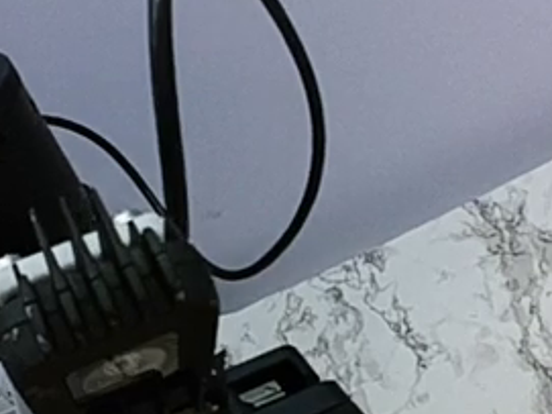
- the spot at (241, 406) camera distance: 17.3 cm.
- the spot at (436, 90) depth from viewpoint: 70.1 cm.
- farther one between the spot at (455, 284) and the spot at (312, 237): The spot at (312, 237).
